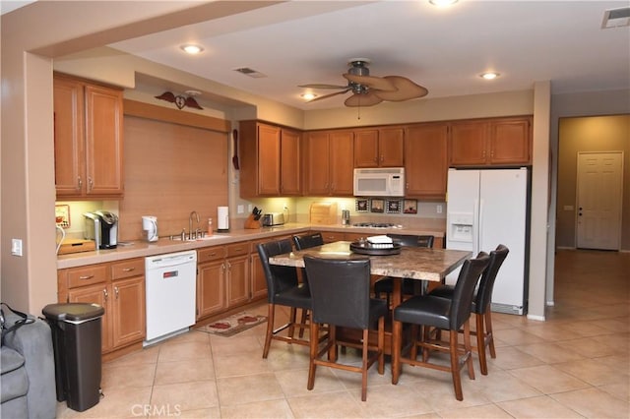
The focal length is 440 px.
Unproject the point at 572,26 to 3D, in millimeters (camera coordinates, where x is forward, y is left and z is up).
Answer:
(3176, -1841, 1313)

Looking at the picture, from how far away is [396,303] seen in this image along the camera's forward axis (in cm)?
326

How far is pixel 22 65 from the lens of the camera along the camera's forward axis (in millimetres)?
2865

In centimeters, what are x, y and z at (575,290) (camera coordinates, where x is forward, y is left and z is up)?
(619, -363, -113)

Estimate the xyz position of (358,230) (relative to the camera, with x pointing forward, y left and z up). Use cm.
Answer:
(572, -56, -27)

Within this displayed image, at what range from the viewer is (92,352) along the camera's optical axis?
281 centimetres

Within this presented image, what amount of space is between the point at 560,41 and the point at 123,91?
3.67m

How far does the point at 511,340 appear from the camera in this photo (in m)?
4.09

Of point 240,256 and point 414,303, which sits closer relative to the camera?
point 414,303

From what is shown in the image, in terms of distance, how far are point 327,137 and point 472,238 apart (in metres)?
2.49

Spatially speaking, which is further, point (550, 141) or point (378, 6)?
point (550, 141)

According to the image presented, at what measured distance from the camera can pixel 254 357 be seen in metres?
3.65

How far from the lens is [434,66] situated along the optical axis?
13.8ft

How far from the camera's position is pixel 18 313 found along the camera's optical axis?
268cm

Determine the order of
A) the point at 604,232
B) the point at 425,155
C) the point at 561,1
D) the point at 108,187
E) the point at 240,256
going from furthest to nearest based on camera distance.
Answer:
the point at 604,232 > the point at 425,155 > the point at 240,256 > the point at 108,187 > the point at 561,1

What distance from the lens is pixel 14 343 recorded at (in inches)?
99.5

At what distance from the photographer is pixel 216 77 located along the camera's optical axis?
4.63 metres

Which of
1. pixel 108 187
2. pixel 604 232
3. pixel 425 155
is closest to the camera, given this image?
pixel 108 187

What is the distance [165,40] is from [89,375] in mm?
2480

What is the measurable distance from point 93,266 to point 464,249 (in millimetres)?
3858

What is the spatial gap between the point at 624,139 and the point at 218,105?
869 cm

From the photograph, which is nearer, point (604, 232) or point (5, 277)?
point (5, 277)

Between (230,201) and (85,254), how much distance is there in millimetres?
2387
